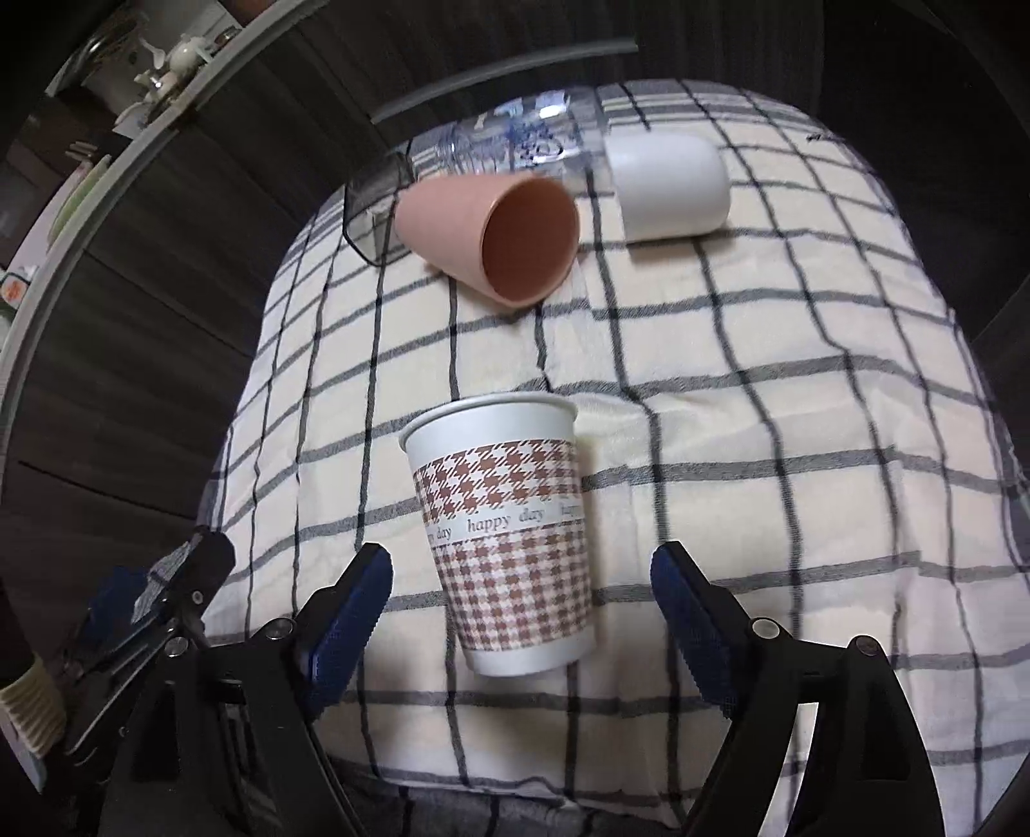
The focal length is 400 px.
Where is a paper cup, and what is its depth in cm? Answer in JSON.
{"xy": [495, 472], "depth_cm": 12.5}
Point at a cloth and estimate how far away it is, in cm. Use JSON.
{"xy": [777, 391], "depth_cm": 16.1}
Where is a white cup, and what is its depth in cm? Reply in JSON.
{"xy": [670, 178], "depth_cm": 15.7}
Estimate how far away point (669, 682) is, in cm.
13.8
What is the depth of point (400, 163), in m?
0.25
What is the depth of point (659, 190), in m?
0.16
